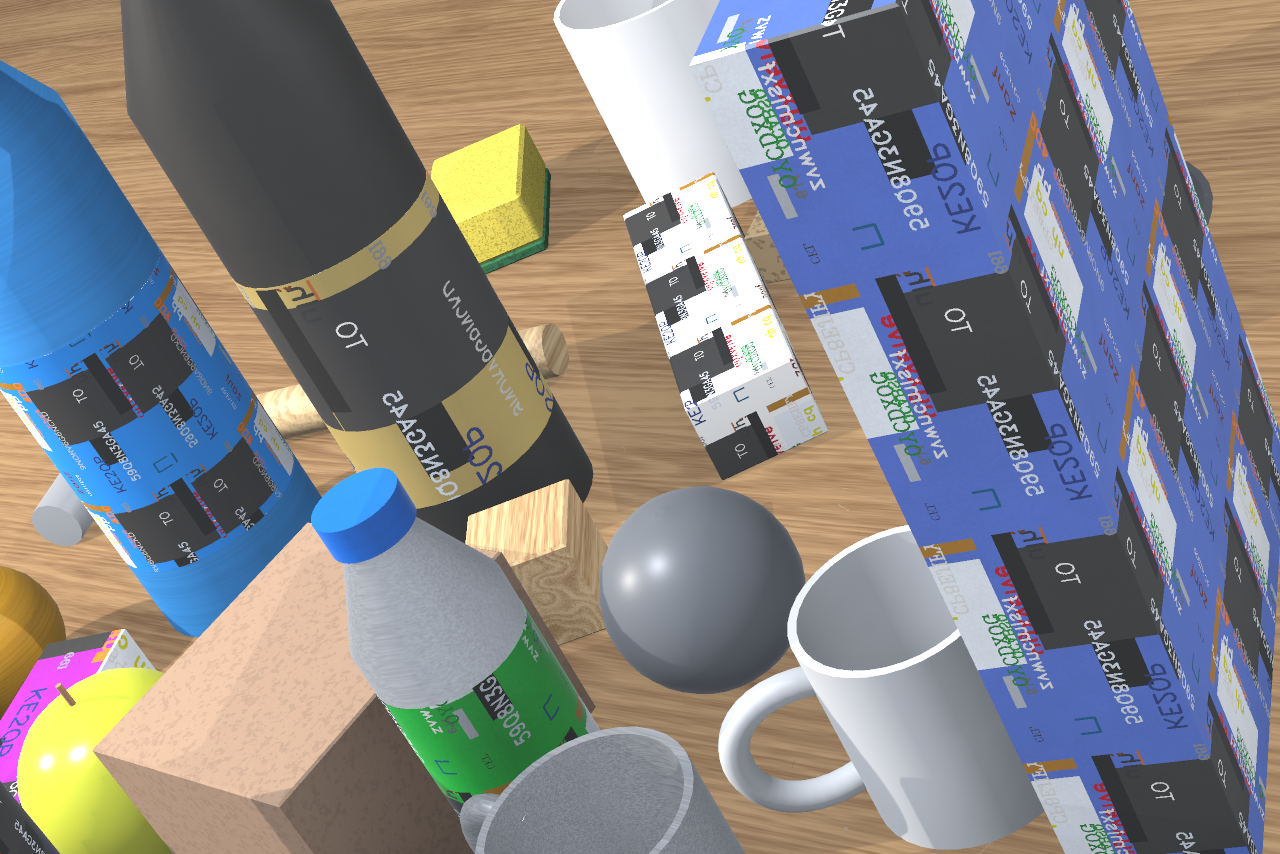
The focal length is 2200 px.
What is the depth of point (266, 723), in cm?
74.9
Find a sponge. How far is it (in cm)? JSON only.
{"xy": [498, 196], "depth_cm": 112.2}
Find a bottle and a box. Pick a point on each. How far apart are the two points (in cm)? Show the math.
Bottle: at (445, 641), depth ≈ 67.9 cm
Box: at (721, 329), depth ≈ 91.2 cm
Difference in the image plane ≈ 14.2 cm
Depth difference = 91.2 - 67.9 = 23.3 cm
Distance = sqrt(difference in the image plane^2 + depth difference^2) = sqrt(14.2^2 + 23.3^2) = 27.3 cm
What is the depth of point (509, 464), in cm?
89.5
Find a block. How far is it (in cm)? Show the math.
Pixel: (549, 555)
Edges: (510, 500), (588, 634)
Size in pixels = sqrt((588 - 510)^2 + (634 - 500)^2) = 155 px
True size ≈ 6.1 cm
Distance from the camera = focal length * true size / size in pixels = 2200 * 6.1 / 155 = 86.6 cm
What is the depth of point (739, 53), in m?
0.49
